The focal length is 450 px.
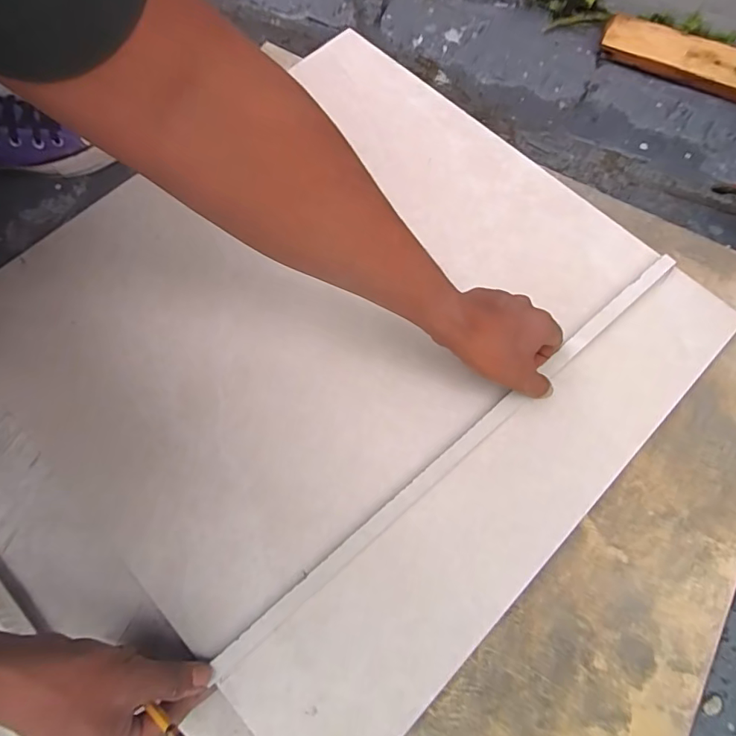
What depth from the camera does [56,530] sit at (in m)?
0.424

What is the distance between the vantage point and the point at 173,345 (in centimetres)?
46.6

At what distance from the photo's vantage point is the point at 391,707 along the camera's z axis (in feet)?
1.194

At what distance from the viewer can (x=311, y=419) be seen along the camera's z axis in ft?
1.465

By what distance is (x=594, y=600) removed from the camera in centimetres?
40.6

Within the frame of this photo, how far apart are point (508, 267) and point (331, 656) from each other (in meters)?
0.408

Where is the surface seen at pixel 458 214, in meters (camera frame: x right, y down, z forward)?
(0.102, -0.173, 0.511)

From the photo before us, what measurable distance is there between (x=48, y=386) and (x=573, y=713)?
1.859 feet

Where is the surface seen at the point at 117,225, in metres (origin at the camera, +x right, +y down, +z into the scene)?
(-0.279, -0.159, 0.507)

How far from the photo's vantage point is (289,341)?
0.468m

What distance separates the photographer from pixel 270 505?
41.4 centimetres

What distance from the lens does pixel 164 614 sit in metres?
0.392

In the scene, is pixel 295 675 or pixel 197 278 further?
pixel 197 278

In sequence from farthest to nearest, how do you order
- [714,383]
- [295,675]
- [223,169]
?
[714,383] > [295,675] > [223,169]

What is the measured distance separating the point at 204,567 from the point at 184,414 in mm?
142

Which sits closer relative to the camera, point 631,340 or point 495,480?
point 495,480

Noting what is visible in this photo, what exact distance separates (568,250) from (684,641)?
1.260 feet

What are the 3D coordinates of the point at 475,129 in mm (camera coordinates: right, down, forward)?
(131, -291, 555)

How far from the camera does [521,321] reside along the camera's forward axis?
0.380 metres

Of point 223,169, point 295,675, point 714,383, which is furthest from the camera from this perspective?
point 714,383

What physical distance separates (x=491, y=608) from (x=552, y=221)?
15.91 inches

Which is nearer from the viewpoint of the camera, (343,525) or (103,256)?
(343,525)

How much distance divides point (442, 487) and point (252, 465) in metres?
0.178
